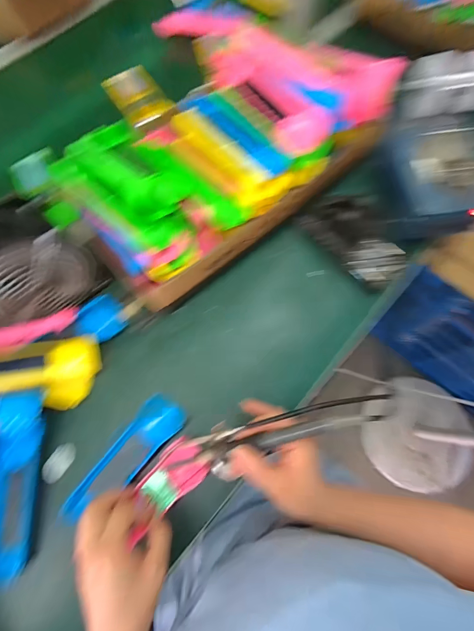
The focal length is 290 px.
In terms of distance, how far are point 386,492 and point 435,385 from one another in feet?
1.33

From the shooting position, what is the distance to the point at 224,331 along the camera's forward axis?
0.44m

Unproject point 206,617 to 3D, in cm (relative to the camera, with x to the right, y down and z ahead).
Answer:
(-2.3, 22.5, 21.5)

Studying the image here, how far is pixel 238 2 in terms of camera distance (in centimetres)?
58.6

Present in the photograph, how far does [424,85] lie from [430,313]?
656mm

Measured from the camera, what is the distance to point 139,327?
15.70 inches

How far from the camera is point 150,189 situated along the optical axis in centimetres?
31.2

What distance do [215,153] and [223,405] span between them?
1.140ft

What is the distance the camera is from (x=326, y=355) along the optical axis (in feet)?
1.51

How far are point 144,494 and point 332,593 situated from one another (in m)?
0.21

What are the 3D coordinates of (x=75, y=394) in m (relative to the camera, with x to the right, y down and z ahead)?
(-0.205, 0.100, 0.367)

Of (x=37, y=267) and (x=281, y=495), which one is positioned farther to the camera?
(x=37, y=267)

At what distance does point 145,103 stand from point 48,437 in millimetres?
556

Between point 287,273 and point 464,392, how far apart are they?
89.7 centimetres

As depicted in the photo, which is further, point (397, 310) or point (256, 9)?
point (397, 310)

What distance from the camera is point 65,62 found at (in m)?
0.63

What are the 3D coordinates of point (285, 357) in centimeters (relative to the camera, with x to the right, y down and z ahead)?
(7.9, 6.9, 46.7)

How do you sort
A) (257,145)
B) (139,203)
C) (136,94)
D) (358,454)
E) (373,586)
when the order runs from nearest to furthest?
1. (373,586)
2. (139,203)
3. (257,145)
4. (136,94)
5. (358,454)

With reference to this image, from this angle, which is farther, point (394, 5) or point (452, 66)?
point (394, 5)

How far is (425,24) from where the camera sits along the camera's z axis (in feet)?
1.71

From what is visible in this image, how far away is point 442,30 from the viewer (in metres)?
0.51

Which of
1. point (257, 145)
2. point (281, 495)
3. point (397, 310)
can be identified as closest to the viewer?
point (281, 495)

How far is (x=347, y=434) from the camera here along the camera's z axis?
3.501 ft
